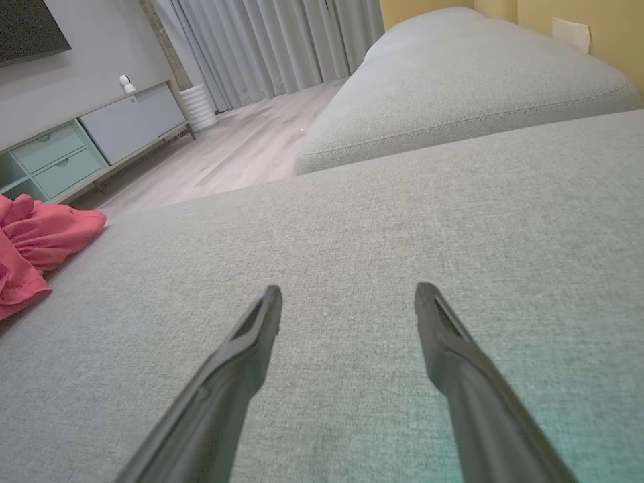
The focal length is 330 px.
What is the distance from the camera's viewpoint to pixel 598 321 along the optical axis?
0.119 m

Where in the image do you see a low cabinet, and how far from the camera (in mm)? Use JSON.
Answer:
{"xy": [68, 148], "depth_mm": 2052}

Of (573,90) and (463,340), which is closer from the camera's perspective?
(463,340)

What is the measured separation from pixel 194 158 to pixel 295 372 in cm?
255.7

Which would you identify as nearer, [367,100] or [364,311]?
[364,311]

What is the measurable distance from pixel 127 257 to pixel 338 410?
28.1 cm

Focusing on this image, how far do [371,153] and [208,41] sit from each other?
3.908 metres

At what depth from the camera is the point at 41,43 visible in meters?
2.235

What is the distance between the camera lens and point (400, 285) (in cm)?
16.9

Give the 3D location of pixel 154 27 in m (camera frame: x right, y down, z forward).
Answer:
(-1.481, -1.899, 3.113)

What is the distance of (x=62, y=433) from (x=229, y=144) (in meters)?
2.528

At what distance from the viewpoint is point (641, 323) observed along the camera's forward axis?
11.3 centimetres

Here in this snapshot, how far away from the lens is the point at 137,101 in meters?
2.549

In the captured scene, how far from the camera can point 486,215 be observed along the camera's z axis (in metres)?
0.194

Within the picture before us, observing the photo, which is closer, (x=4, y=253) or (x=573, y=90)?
(x=4, y=253)

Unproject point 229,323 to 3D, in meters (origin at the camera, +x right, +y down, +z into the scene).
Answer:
(-0.053, 0.047, 0.190)

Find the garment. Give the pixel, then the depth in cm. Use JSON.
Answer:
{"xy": [1, 249], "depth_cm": 30.9}

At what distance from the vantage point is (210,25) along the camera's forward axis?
11.806ft

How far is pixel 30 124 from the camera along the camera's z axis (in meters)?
2.208
